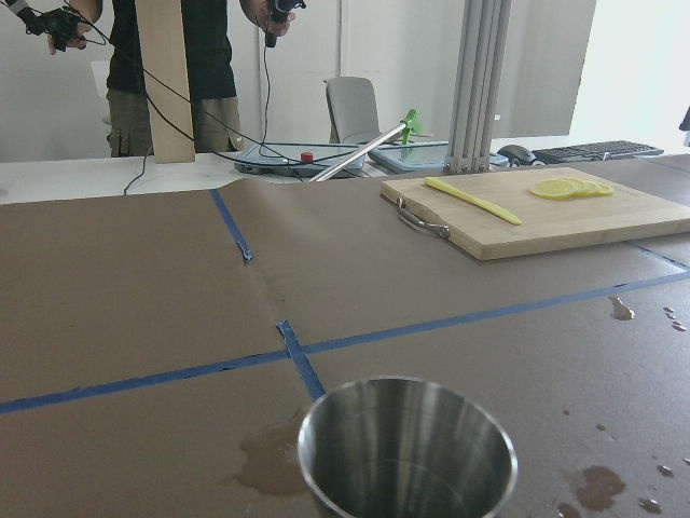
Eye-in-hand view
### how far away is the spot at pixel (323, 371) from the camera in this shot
32.5 cm.

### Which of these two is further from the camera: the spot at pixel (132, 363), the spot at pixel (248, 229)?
The spot at pixel (248, 229).

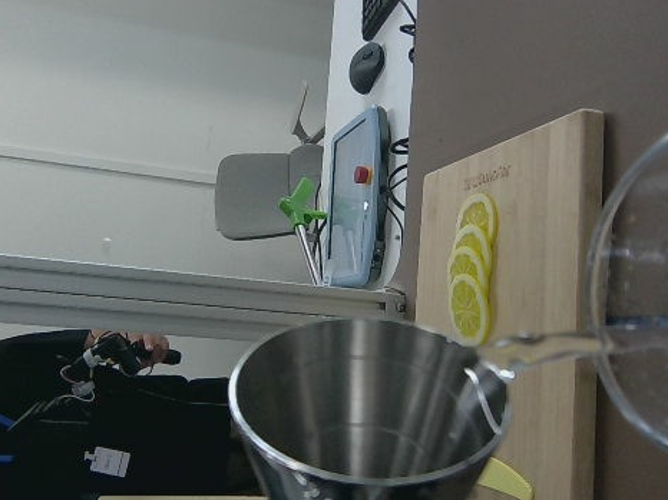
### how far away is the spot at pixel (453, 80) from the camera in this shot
66.6 cm.

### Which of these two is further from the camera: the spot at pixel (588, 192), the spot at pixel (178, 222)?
The spot at pixel (178, 222).

